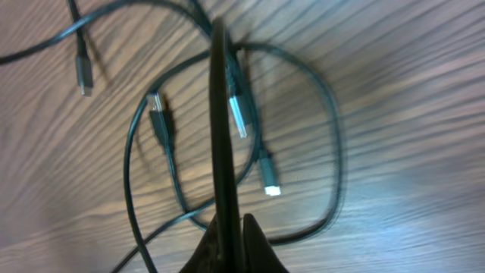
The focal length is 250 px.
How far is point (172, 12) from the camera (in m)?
0.163
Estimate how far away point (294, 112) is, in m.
0.159
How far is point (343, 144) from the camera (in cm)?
15.6
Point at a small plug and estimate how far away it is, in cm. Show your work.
Pixel: (267, 164)
Edge pixels: (263, 147), (273, 194)
Size in pixels = sqrt((273 - 263)^2 + (194 - 147)^2) = 48 px
Real size: about 3.6 cm
Distance from the camera = focal length * real size / size in pixels = 250 * 3.6 / 48 = 18.8 cm
